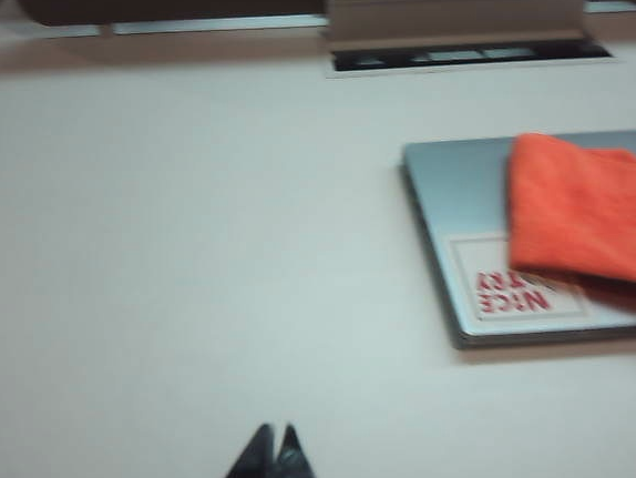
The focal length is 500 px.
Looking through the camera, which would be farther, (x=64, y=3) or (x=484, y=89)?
(x=64, y=3)

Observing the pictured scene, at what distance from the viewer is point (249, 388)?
1.125 feet

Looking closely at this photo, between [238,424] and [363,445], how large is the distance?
81 mm

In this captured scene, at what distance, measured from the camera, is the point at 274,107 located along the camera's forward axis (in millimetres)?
600

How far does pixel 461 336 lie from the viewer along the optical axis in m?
0.35

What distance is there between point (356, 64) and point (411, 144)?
9.05 inches

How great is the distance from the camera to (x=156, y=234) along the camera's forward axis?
45.0 cm

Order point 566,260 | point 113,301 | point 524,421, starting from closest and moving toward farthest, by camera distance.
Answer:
point 524,421 < point 566,260 < point 113,301

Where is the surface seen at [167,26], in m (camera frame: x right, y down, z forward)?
(-0.224, -0.318, 0.762)

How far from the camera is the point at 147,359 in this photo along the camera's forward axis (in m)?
0.36

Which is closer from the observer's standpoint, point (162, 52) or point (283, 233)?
point (283, 233)

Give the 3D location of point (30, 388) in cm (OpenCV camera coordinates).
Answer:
(-19.7, 10.2, 34.8)

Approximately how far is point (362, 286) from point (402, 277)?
34 millimetres

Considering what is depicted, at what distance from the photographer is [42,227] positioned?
1.509 feet

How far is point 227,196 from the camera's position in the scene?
48.4 cm

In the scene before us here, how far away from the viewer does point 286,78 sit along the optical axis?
2.131 feet

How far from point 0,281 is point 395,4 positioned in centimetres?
59.5

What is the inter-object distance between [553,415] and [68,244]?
40.4cm

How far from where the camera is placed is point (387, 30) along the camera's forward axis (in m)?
0.74

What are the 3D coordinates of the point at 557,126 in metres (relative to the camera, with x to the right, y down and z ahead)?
(0.269, -0.125, 0.563)

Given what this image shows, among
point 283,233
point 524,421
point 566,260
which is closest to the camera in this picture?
point 524,421

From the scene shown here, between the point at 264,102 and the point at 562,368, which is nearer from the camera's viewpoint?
the point at 562,368
